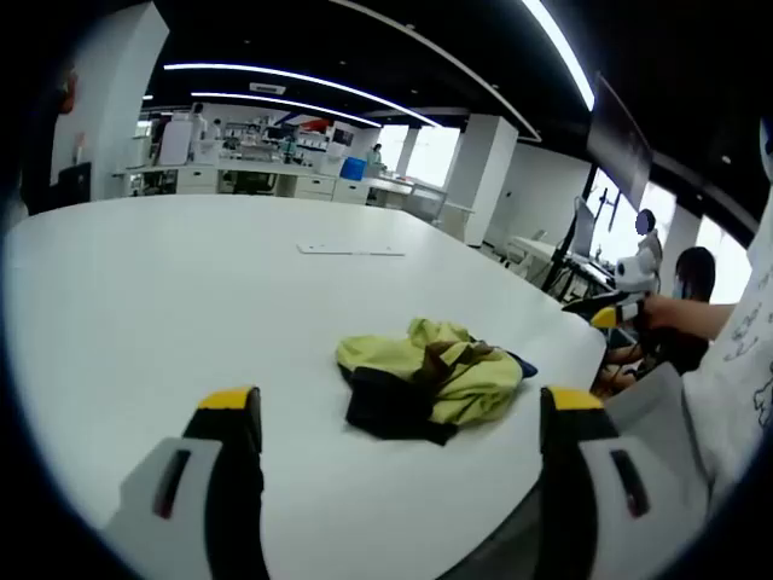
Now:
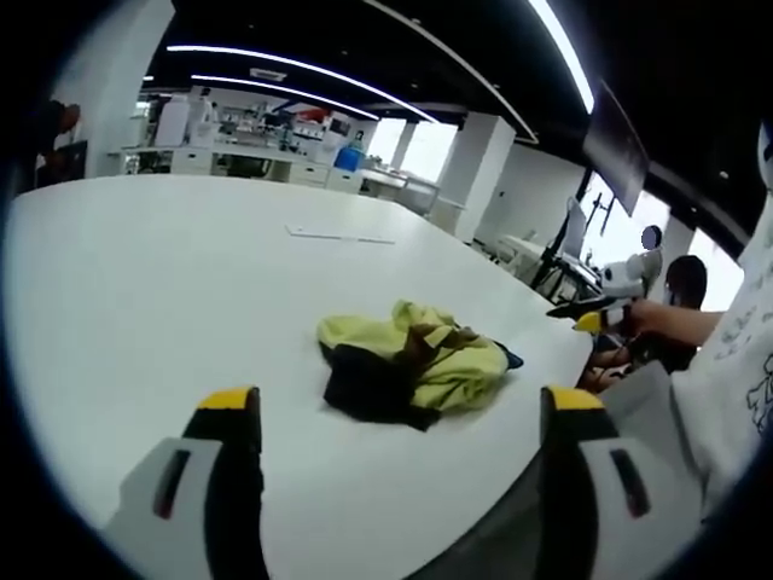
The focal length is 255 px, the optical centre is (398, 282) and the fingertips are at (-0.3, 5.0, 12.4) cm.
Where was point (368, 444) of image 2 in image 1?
[388, 461]
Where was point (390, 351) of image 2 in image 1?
[408, 370]
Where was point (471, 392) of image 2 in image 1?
[488, 405]
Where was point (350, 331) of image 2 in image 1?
[369, 353]
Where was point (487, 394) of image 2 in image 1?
[502, 405]
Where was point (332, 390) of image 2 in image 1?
[353, 412]
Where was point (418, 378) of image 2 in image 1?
[436, 395]
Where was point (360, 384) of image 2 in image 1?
[380, 405]
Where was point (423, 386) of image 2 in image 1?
[440, 402]
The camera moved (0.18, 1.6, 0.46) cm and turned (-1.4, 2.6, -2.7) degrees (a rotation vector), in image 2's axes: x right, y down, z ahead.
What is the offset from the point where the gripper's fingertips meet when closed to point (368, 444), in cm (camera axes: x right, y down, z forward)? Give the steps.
Same point in image 1: (388, 461)
Lens distortion: too large to triangulate
Depth ≈ 19.1 cm
Right of the camera ≈ -2.6 cm
Down from the camera ≈ 14.2 cm
Offset = (right, down, depth) − fingertips = (-2.6, 14.2, 19.1) − (-0.3, 5.0, 12.4) = (-2.3, 9.2, 6.7) cm
Between the fingers? no
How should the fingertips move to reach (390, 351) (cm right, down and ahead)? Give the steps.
Same point in image 1: (408, 370)
Lens distortion: too large to triangulate
Depth ≈ 25.9 cm
Right of the camera = (x − centre x) × depth / focal length = (390 − 398) × 25.9 / 255 = -0.8 cm
Down from the camera = (y − centre y) × depth / focal length = (351 − 282) × 25.9 / 255 = 7.0 cm
Offset = (right, down, depth) − fingertips = (-0.8, 7.0, 25.9) − (-0.3, 5.0, 12.4) = (-0.5, 2.0, 13.5) cm
Between the fingers? no
